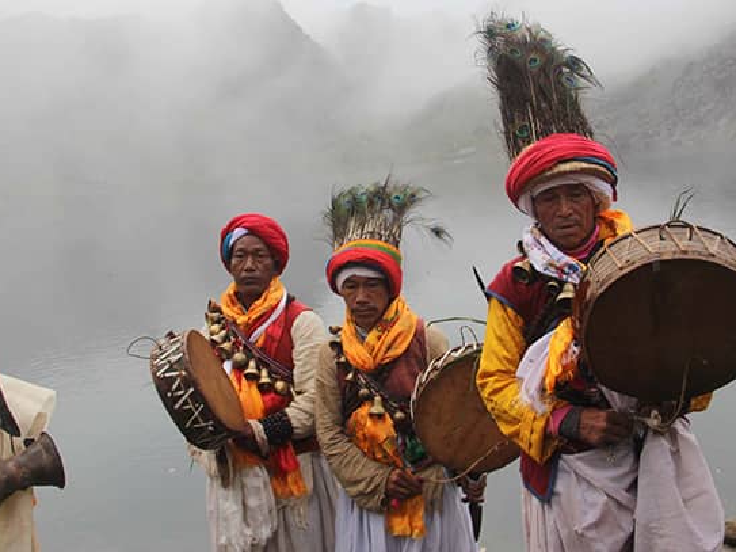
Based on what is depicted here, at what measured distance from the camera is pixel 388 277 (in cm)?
278

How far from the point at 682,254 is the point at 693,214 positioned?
2140cm

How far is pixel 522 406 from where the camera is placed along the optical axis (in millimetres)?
1844

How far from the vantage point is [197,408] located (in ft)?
8.36

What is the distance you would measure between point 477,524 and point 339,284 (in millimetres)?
1189

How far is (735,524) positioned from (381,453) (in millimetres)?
2745

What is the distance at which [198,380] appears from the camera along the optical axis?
2.56 metres

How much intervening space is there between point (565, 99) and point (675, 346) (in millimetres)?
1047

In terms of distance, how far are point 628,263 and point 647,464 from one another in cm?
54

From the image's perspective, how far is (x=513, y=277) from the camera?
1.93 meters

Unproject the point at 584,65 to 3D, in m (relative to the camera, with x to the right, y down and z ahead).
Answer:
(0.74, -0.72, 2.33)

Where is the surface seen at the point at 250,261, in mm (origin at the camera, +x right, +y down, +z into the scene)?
(-544, -68, 3126)

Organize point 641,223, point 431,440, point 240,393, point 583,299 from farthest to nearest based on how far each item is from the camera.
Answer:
point 641,223
point 240,393
point 431,440
point 583,299

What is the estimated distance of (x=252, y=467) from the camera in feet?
9.48

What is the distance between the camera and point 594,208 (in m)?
1.95

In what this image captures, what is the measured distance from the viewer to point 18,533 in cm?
256

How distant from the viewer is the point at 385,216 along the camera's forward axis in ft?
10.3

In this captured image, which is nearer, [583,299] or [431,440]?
[583,299]

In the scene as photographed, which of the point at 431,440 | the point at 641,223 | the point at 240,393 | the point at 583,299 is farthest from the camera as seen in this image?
the point at 641,223

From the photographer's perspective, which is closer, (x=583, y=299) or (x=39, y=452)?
(x=583, y=299)

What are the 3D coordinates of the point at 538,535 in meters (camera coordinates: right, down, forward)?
(0.51, 0.77, 2.02)

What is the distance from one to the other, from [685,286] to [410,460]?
1.45 m

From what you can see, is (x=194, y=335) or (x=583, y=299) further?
(x=194, y=335)
